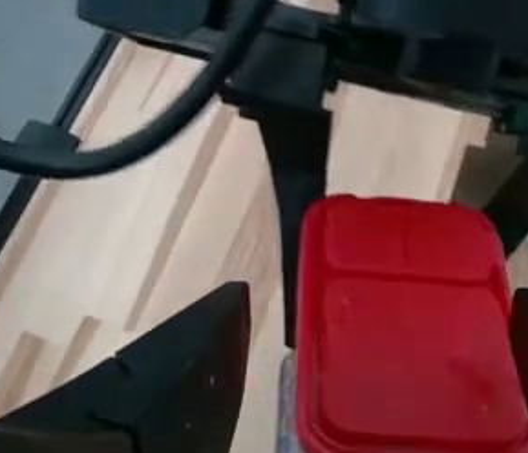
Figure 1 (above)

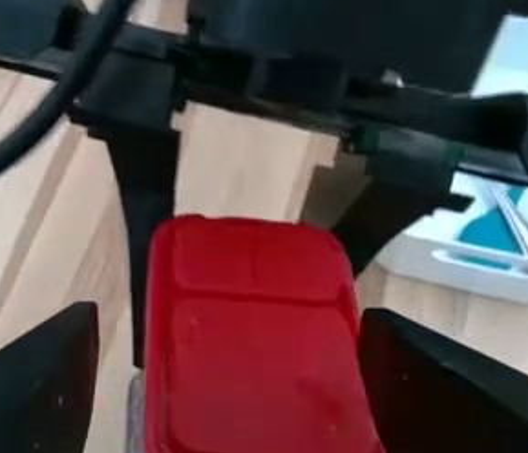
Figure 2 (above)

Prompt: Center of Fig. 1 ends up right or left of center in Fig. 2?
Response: left

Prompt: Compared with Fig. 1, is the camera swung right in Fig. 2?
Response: yes

